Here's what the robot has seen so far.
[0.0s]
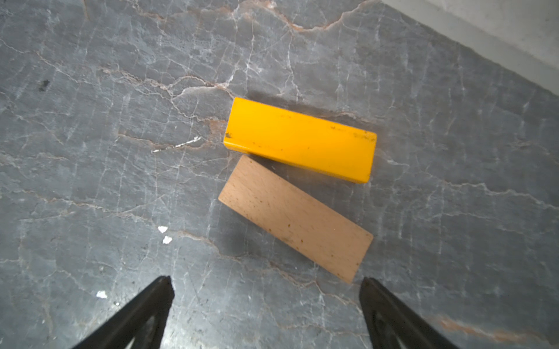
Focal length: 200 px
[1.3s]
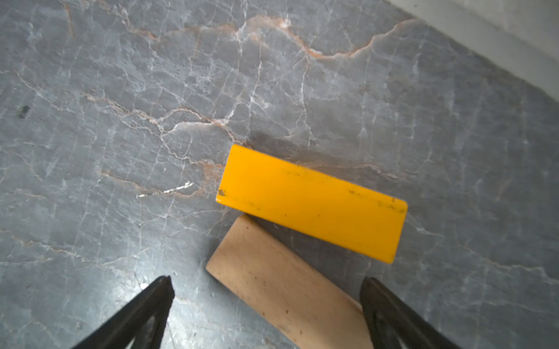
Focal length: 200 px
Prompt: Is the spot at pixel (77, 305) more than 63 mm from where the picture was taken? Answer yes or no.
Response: yes

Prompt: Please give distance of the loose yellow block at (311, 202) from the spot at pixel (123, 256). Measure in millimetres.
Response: 111 mm

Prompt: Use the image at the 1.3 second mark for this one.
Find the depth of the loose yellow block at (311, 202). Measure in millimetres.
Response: 95 mm

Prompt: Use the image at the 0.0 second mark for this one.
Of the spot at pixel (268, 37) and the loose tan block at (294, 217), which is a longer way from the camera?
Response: the spot at pixel (268, 37)

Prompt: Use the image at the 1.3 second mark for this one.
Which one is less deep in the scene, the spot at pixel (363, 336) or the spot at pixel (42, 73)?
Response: the spot at pixel (363, 336)

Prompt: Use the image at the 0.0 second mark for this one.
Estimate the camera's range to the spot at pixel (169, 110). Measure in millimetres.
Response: 134 mm

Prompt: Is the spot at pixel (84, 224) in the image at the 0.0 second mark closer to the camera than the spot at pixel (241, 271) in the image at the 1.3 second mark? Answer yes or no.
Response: no

